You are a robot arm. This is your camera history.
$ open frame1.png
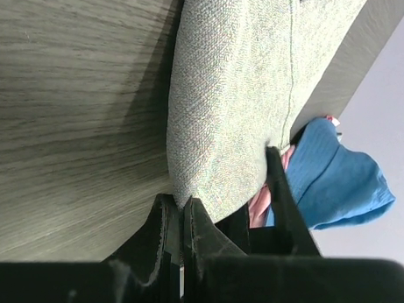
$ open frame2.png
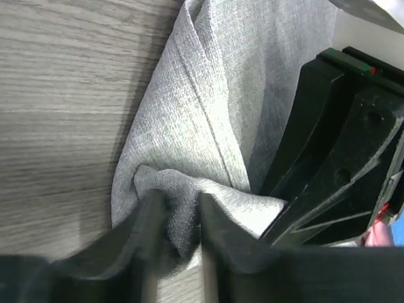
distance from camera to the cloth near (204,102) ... 16 cm.
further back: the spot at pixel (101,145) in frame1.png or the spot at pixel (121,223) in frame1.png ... The spot at pixel (121,223) in frame1.png.
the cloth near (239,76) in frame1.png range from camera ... 17 cm.
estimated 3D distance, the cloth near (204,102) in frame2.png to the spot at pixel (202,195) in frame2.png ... 5 cm.
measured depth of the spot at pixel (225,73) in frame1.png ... 14 cm.
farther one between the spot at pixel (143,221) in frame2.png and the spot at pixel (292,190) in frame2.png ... The spot at pixel (292,190) in frame2.png.
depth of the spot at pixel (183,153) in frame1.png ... 15 cm.
